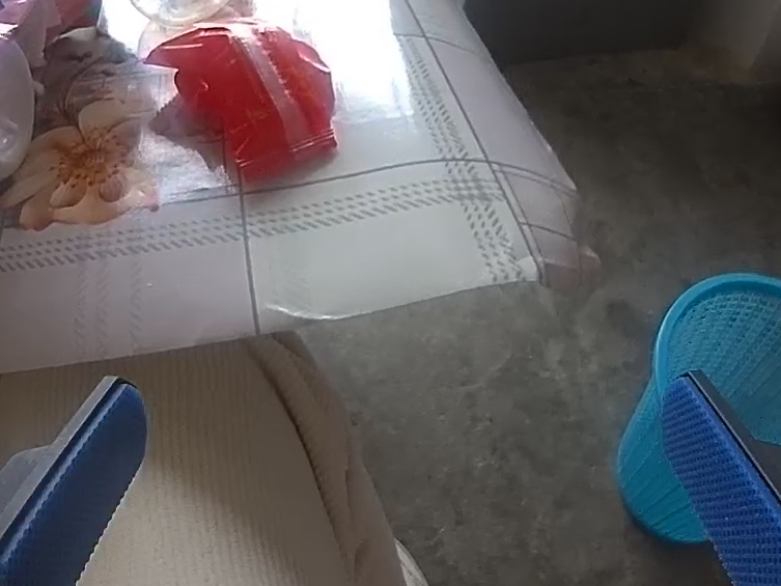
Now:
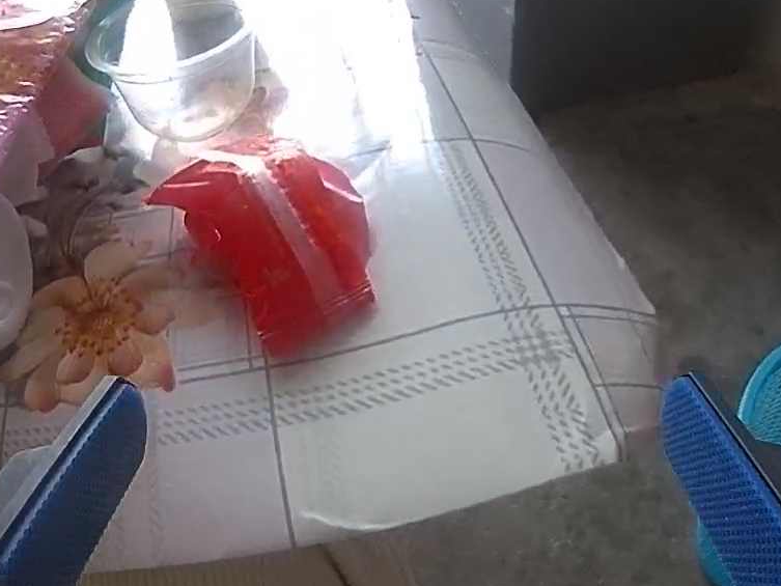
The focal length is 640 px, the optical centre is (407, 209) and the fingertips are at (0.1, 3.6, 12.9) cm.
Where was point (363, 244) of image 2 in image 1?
[328, 103]
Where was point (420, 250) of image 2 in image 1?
[376, 114]
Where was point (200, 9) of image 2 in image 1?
out of view
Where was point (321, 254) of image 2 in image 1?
[294, 104]
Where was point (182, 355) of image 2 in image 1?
[166, 184]
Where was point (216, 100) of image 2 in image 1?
out of view
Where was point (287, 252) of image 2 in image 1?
[266, 98]
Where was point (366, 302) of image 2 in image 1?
[329, 146]
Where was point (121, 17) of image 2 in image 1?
out of view
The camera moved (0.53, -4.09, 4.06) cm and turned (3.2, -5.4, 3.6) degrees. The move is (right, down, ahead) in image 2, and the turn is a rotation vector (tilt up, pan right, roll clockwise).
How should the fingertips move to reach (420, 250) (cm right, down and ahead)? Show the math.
In image 1: (376, 114)
Lens distortion: small
With the camera's turn undone = (376, 114) rotated by (-3.2, 5.4, -3.6) degrees = (432, 151)
Disparity in y = 151 - 250 = -99 px
Pixels from centre = 151 - 209 = -58 px
Depth = (focal length * move down - pixels from centre * move ahead) / disparity = (640 * (-4.09) - (-58) * 4.06) / (-99) = (-2617.6 - (-235.48)) / (-99) = -2382.12 / (-99) = 24.1 cm
Right of the camera = (x - centre x) * depth / focal length = (420 - 407) * 24.1 / 640 = 0.5 cm
Down from the camera = (y - centre y) * depth / focal length = (250 - 209) * 24.1 / 640 = 1.5 cm
Offset = (right, down, depth) - fingertips = (0.5, 1.5, 24.1) - (0.1, 3.6, 12.9) = (0.4, -2.1, 11.2) cm
Would the fingertips close on that exact spot? no
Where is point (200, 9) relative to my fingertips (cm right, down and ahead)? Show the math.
In image 1: out of view, so can't triangulate
Depth by eye ~ 29.0 cm
Right of the camera ~ -10.1 cm
Down from the camera ~ -9.8 cm
Offset = (right, down, depth) - fingertips = (-10.1, -9.8, 29.0) - (0.1, 3.6, 12.9) = (-10.2, -13.4, 16.1) cm
Would the fingertips close on that exact spot? no
